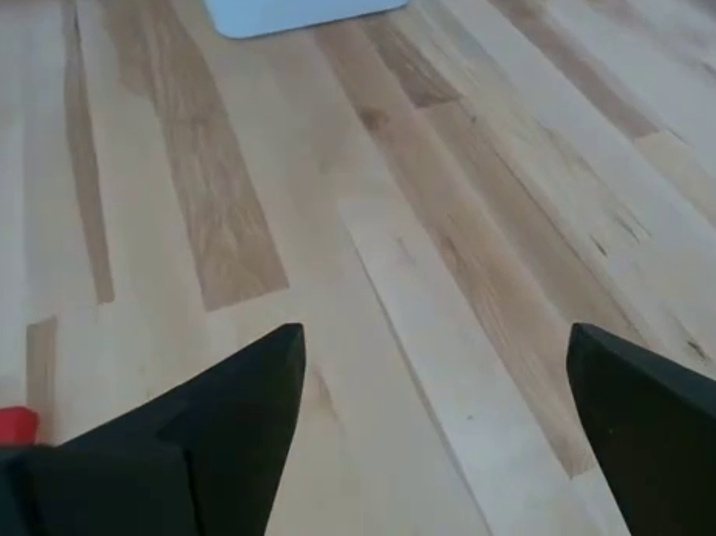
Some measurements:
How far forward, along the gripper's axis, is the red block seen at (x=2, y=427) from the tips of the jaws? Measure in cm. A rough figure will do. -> About 8 cm.
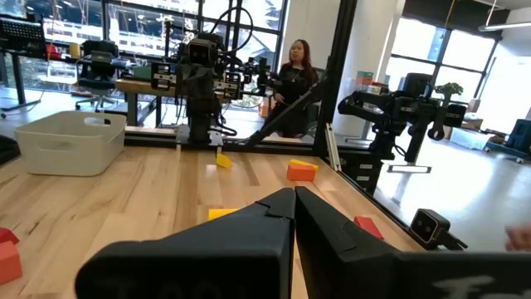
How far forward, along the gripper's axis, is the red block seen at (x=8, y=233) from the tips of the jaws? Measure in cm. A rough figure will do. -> About 16 cm.
